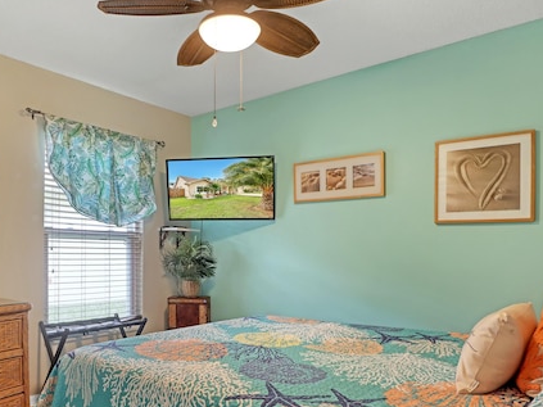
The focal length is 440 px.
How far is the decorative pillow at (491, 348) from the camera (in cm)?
142.8
